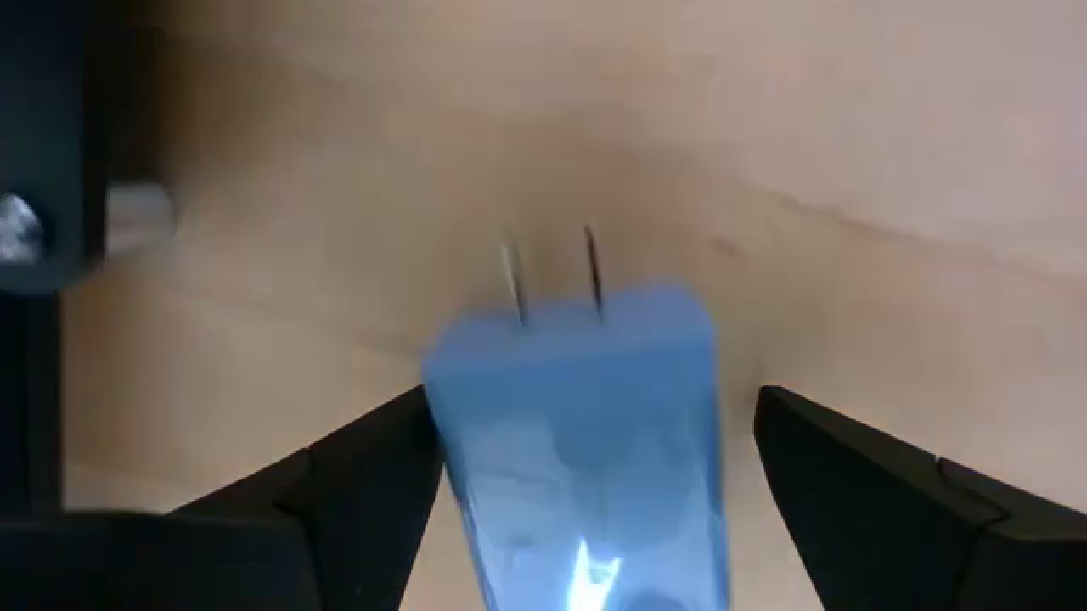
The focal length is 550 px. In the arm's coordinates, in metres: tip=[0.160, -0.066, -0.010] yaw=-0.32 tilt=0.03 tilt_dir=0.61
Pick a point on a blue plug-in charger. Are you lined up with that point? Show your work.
Blue plug-in charger: pixel (578, 443)
Going straight down, the gripper lands at: (599, 406)
Offset right in the image ~ -0.006 m
Offset up in the image ~ 0.005 m (as if seen from straight overhead; perspective puts the point's pixel below the landing spot)
Image right, in the arm's axes = (cos(yaw), sin(yaw)) = (cos(-0.32), sin(-0.32)) = (0.949, -0.315)
Image up, in the arm's axes = (-sin(yaw), cos(yaw)) = (0.315, 0.949)
Move = offset right * image right + offset up * image up = -0.006 * (0.949, -0.315) + 0.005 * (0.315, 0.949) = (-0.004, 0.007) m
New position = tip + move = (0.160, -0.066) + (-0.004, 0.007) = (0.156, -0.059) m
Length of the move = sqrt((-0.004)**2 + 0.007**2) = 0.008 m
Lined up (within 0.02 m)? 0.008 < 0.02, so yes
